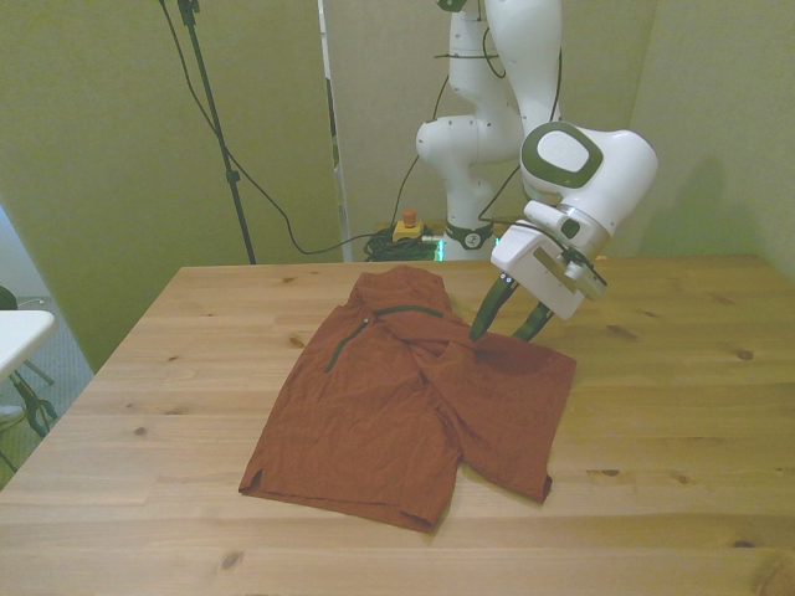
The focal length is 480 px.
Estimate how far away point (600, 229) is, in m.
0.64
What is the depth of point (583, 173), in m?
0.63
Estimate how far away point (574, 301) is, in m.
0.72
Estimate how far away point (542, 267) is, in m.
0.65
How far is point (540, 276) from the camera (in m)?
0.65
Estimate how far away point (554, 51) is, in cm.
72.5
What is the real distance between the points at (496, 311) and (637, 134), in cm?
29.7
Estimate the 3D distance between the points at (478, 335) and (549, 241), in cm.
15.6
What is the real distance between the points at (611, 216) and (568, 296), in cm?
13.0
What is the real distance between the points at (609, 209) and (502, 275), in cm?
16.3
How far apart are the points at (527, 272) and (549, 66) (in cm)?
34.5
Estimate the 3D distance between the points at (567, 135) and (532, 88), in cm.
17.3
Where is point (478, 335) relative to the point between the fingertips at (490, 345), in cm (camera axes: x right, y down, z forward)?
-2.3, -1.8, -4.0
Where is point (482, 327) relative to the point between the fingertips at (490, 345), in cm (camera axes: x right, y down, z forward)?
-1.8, -3.0, -4.1
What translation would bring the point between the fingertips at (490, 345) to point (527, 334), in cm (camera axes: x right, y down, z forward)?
5.8, -1.5, 1.4
